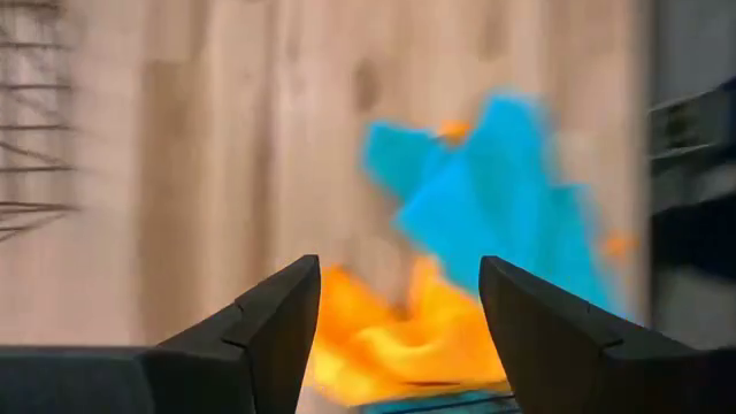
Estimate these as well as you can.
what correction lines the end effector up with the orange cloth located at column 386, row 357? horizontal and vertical left 0.000 m, then down 0.112 m
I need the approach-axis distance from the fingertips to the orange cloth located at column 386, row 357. roughly 0.093 m
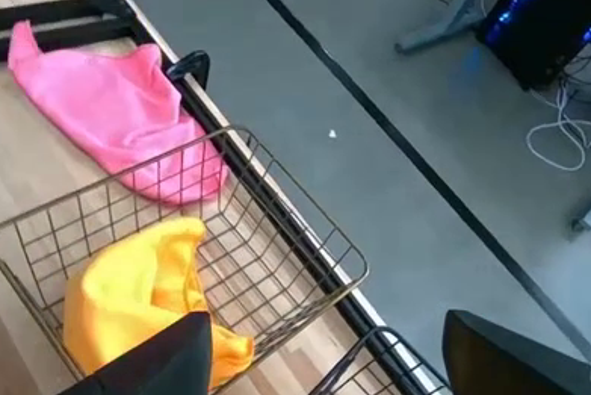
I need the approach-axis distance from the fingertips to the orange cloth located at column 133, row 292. roughly 0.295 m
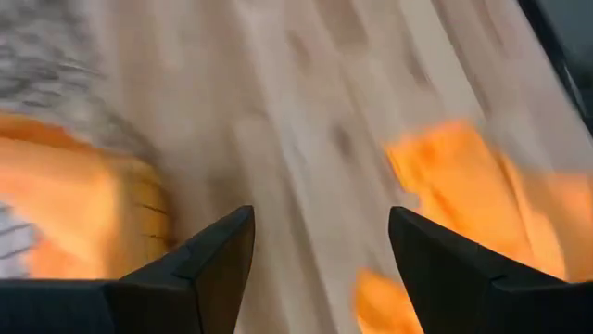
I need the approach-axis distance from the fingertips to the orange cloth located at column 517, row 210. roughly 0.142 m
